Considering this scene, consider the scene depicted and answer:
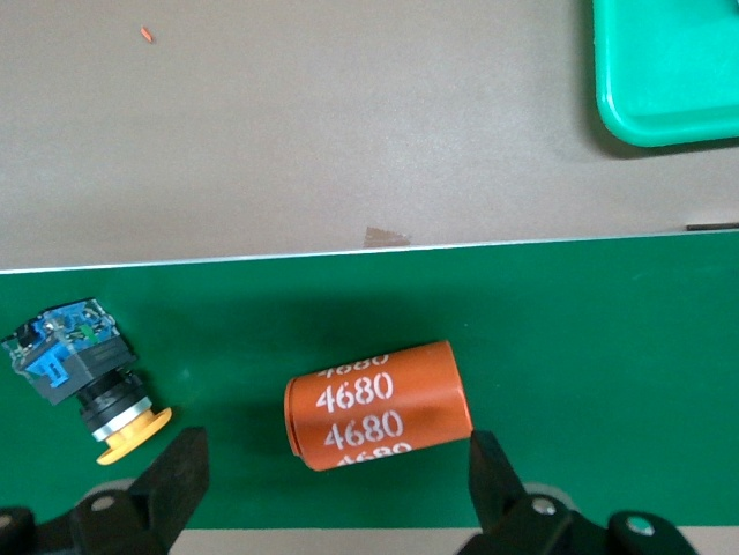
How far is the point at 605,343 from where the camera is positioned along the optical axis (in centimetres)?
21.9

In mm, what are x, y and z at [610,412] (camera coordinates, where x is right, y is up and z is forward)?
(119, -67, 222)

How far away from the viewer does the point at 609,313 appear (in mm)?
217

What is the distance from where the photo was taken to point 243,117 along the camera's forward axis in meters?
0.29

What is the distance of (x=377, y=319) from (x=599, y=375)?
0.11 meters

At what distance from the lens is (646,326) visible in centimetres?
21.7

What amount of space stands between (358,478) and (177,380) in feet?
0.36

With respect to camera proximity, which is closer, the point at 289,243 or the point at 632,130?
the point at 632,130

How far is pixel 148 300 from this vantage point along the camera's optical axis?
229 millimetres

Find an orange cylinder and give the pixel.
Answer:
[374, 404]

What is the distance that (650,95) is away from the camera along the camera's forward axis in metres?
0.27

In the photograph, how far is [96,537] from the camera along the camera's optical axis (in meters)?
0.09

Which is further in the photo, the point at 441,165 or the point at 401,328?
the point at 441,165

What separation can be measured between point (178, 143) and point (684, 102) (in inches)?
12.52

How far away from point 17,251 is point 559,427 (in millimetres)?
367

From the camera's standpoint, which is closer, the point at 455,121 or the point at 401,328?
the point at 401,328

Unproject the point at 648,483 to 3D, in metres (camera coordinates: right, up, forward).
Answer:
(0.140, -0.104, 0.225)

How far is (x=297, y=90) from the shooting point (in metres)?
0.28
